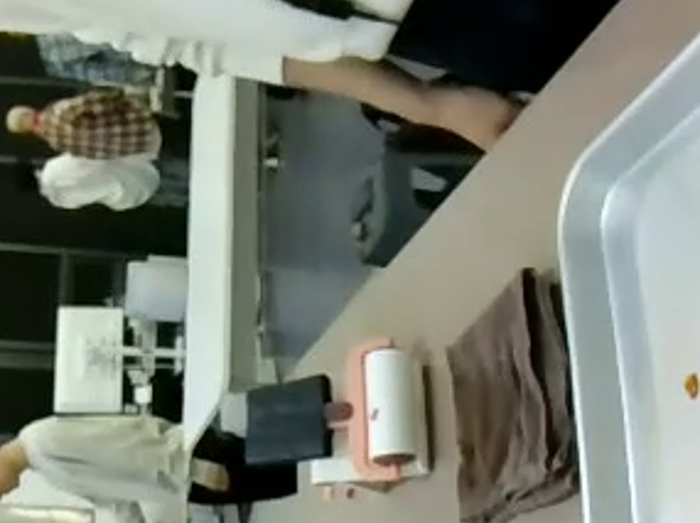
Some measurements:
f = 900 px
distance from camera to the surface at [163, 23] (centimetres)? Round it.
76 centimetres
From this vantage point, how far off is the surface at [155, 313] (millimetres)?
5435 millimetres
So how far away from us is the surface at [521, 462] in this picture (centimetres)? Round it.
60 centimetres
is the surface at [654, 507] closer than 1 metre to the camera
Yes
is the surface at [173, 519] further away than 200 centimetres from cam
Yes
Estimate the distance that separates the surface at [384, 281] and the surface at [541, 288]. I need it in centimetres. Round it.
36 centimetres
